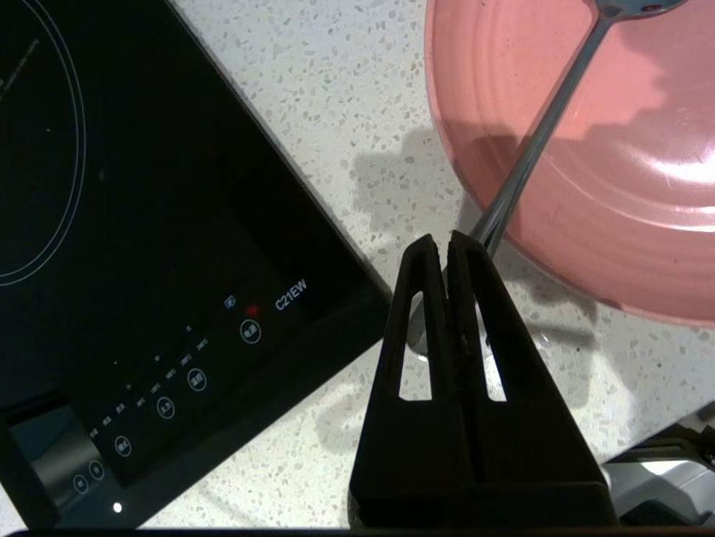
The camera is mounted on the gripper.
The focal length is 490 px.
Does the spot at pixel 625,76 sit beyond the 3 inches mark from the camera? Return a boolean.
Answer:
True
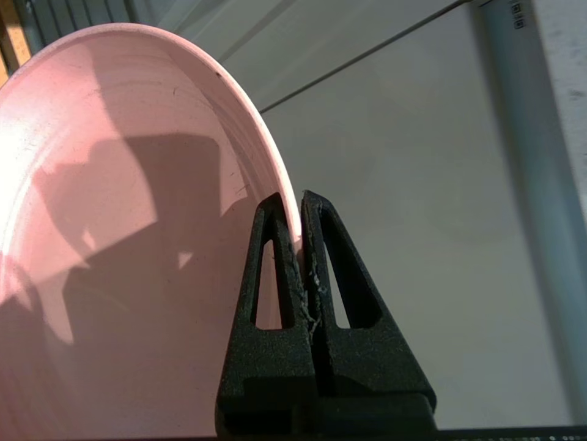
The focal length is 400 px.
Does the spot at pixel 103,255 sit beyond the 4 inches mark from the camera? Return a boolean.
Answer:
True
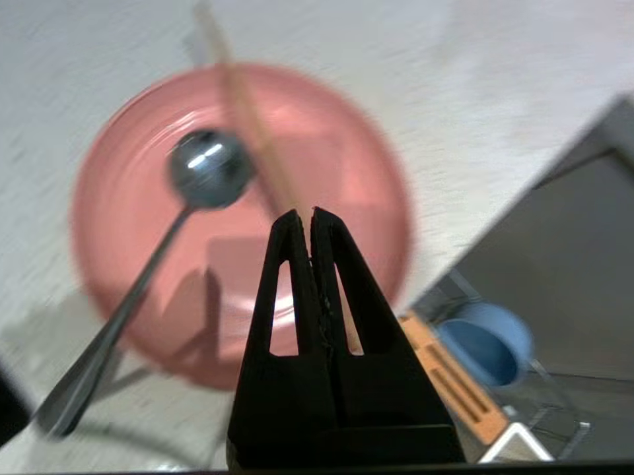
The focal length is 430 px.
Does the spoon located at 208,168 sit beyond the 14 inches mark from the camera? Return a boolean.
Answer:
False
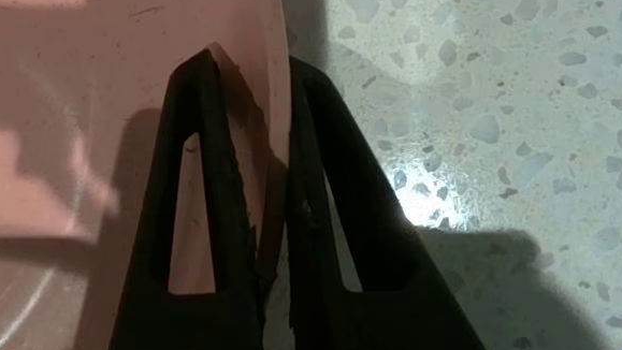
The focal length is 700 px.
Does the spot at pixel 127,8 sit beyond the 9 inches mark from the camera? Return a boolean.
Answer:
False
